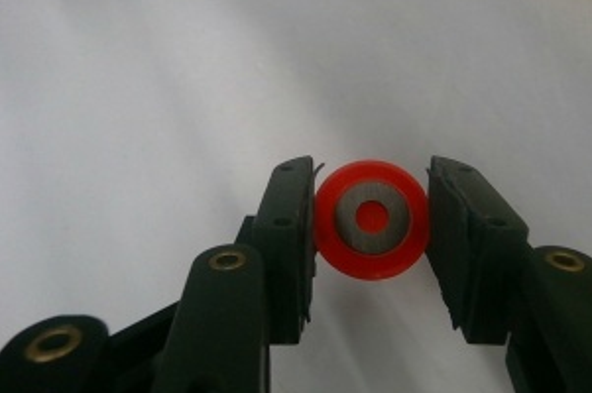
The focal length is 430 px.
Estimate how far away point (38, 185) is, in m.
0.14
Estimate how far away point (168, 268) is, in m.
0.13
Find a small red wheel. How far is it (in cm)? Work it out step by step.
Pixel: (370, 201)
Edges: (371, 162), (371, 278)
Size in the image = 278 − 162 = 116 px
Actual size ≈ 2.4 cm
Distance = focal length × actual size ÷ size in the image = 430 × 2.4 ÷ 116 = 8.9 cm
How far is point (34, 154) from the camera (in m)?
0.15
